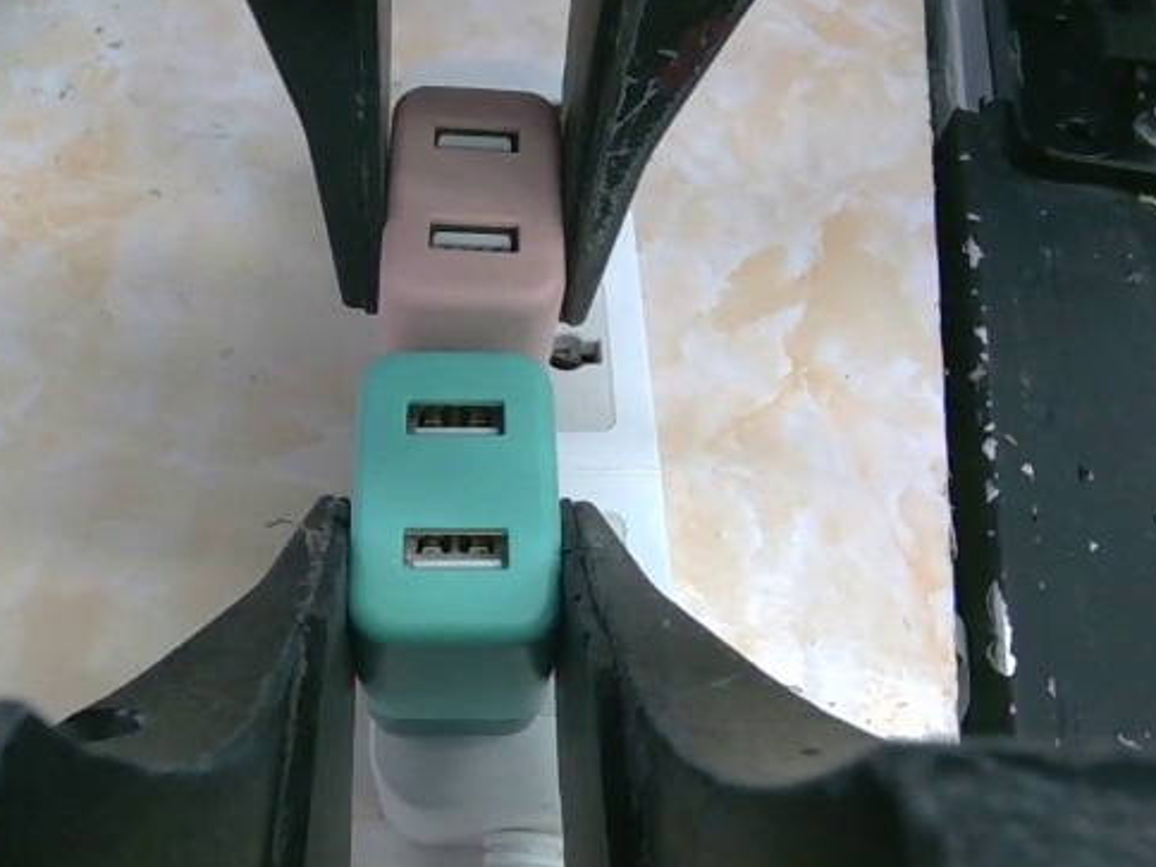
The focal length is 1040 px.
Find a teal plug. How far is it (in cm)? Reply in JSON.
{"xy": [454, 483], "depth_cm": 12.7}
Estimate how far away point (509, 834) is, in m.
0.174
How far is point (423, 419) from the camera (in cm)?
13.3
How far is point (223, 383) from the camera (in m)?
0.221
